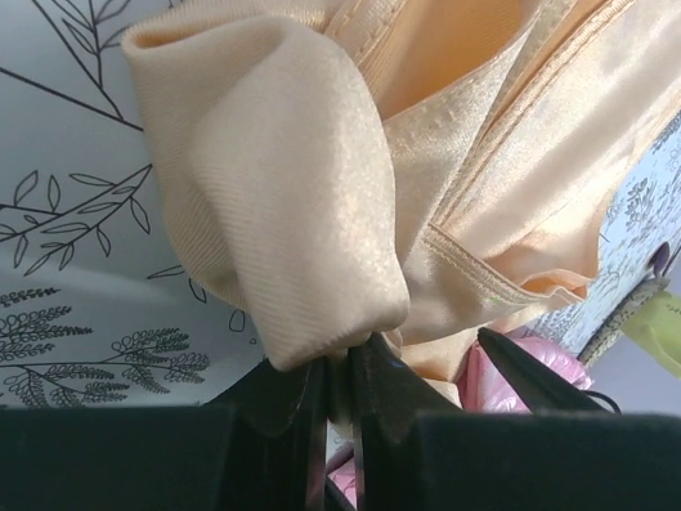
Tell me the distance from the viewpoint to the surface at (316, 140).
4 inches
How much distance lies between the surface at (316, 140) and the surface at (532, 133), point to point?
5 inches
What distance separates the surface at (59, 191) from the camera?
3 inches
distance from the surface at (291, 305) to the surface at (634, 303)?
24 inches
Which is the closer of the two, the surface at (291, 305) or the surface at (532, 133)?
the surface at (291, 305)
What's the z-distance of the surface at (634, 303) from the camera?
23 inches
